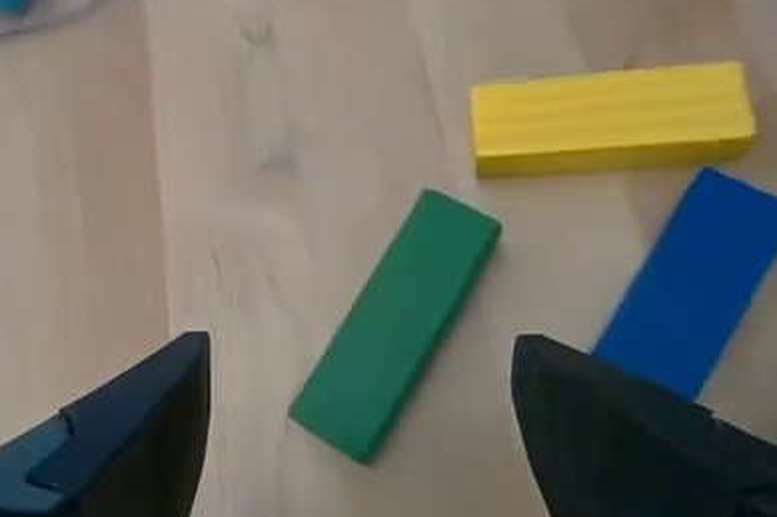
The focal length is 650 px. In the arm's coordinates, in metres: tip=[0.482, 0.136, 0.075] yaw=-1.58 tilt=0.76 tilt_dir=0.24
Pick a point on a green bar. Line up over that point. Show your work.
Green bar: pixel (394, 324)
Spot straight below the gripper: (405, 421)
Error right in the image ≈ 0.000 m
Error up in the image ≈ 0.025 m
Image right, in the arm's axes = (cos(yaw), sin(yaw)) = (cos(-1.58), sin(-1.58)) = (-0.009, -1.000)
Image up, in the arm's axes = (-sin(yaw), cos(yaw)) = (1.000, -0.009)
Move = error right × image right + error up × image up = 0.000 × (-0.009, -1.000) + 0.025 × (1.000, -0.009) = (0.025, 0.000) m
New position = tip + move = (0.482, 0.136) + (0.025, 0.000) = (0.507, 0.136) m
Length of the move = √(0.025² + 0.000²) = 0.025 m
Lined up to begin with (within 0.02 m)? 0.025 ≥ 0.02, so no
